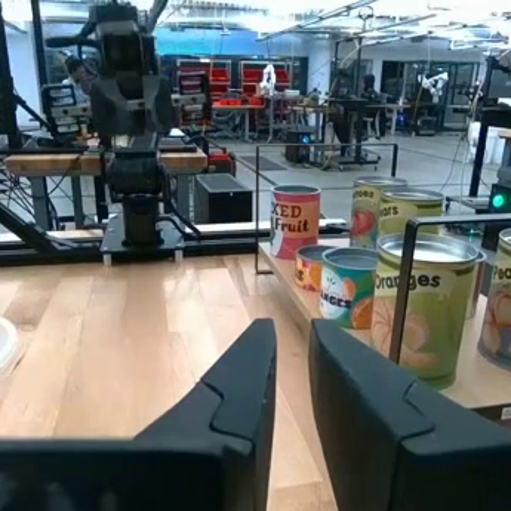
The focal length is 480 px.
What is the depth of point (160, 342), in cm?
50.2
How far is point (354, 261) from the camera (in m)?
0.453
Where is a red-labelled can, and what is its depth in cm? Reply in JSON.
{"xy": [296, 199], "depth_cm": 58.5}
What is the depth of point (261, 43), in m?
4.274
